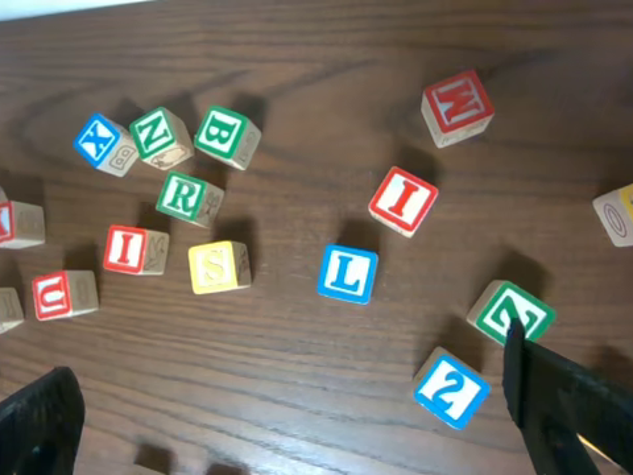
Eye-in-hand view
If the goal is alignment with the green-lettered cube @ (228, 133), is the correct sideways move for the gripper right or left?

left

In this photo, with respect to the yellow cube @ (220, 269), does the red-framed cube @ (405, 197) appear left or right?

right

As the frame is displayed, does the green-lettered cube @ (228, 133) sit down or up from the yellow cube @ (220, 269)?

up

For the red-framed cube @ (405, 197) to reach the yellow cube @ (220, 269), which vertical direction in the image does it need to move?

down

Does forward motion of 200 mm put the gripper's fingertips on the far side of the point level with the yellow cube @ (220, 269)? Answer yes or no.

yes

